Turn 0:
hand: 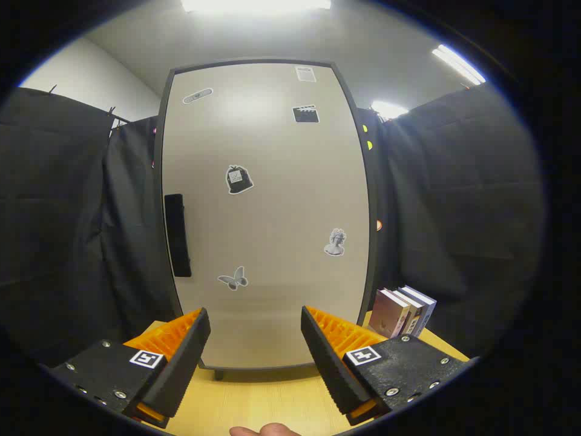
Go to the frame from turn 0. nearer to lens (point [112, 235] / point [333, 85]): point [333, 85]
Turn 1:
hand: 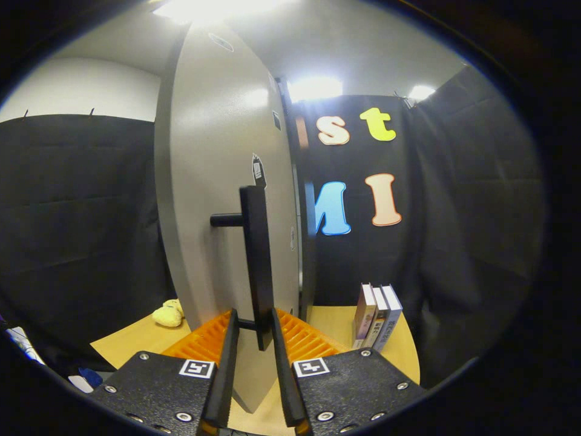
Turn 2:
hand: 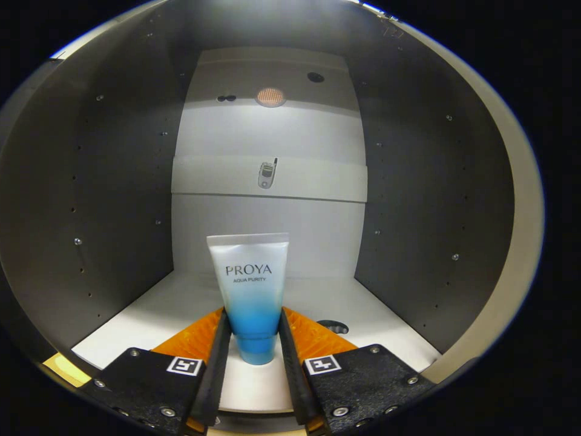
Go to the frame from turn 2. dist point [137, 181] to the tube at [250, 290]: 20.0 centimetres
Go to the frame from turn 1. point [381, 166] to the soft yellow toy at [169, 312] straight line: 124.0 centimetres
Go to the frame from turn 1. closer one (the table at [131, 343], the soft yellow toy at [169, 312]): the table
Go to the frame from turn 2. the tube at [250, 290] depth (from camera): 11.1 centimetres
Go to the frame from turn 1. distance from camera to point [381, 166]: 92.5 centimetres
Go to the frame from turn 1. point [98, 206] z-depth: 67.9 centimetres
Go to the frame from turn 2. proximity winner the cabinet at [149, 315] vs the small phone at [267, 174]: the cabinet
